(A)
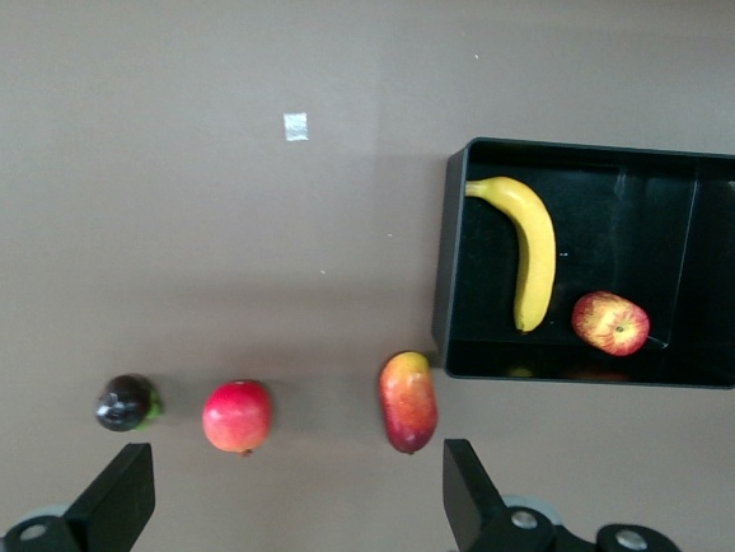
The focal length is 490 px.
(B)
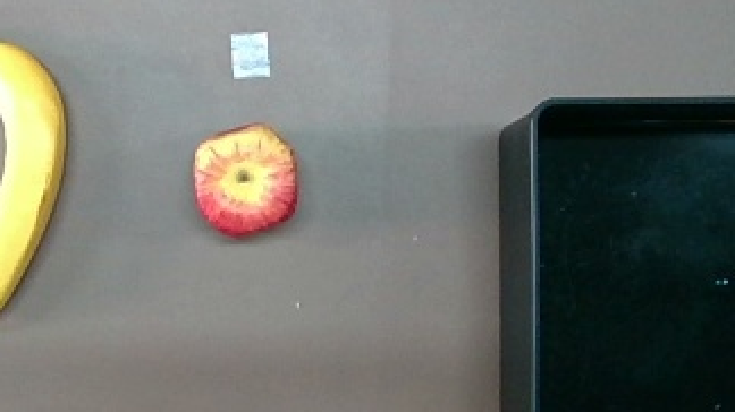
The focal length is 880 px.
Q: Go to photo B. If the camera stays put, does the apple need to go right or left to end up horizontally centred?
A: right
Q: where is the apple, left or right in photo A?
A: right
